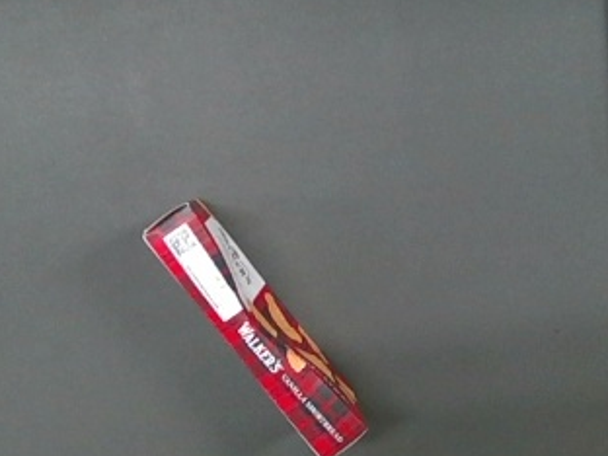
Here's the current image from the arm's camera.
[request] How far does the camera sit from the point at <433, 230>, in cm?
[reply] 63.6 cm.
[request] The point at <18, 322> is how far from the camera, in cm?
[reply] 62.8 cm.
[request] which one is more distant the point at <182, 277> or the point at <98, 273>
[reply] The point at <98, 273>.
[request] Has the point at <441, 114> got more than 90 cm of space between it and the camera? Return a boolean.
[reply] False
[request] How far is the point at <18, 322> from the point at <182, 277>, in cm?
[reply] 19.3 cm.
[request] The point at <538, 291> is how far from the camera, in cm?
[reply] 64.4 cm.
